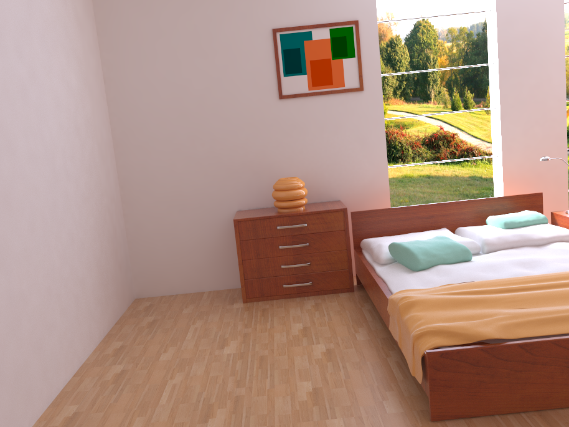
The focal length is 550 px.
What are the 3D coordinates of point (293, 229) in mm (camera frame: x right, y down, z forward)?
(64, 115, 3939)

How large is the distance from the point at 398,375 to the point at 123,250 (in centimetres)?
242

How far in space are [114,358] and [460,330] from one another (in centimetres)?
199

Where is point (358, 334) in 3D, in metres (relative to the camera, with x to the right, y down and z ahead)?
(0.43, 0.70, 3.21)

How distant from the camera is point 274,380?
2.73 metres

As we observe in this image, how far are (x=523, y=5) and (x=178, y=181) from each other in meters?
2.92

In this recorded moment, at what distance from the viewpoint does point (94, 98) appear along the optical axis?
3.90 meters

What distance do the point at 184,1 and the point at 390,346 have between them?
2850 mm

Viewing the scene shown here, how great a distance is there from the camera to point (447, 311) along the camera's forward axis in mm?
2528

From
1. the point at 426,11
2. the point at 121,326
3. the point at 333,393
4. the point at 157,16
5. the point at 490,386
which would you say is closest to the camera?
the point at 490,386

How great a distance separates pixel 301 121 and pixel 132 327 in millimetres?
1943

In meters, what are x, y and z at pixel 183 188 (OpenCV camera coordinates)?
(-0.78, -0.19, 4.28)

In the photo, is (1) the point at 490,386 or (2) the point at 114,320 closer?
(1) the point at 490,386

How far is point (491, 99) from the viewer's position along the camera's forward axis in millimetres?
4393

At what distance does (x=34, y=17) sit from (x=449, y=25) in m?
4.60

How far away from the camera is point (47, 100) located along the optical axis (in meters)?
3.06

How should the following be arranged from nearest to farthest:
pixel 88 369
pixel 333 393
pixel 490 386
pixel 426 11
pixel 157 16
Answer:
pixel 490 386
pixel 333 393
pixel 88 369
pixel 157 16
pixel 426 11

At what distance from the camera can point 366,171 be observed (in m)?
4.30

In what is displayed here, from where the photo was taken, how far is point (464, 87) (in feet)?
20.5

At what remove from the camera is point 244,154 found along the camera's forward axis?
4254mm

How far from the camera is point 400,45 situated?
619cm

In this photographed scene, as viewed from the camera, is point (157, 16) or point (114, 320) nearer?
point (114, 320)

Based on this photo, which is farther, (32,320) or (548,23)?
(548,23)
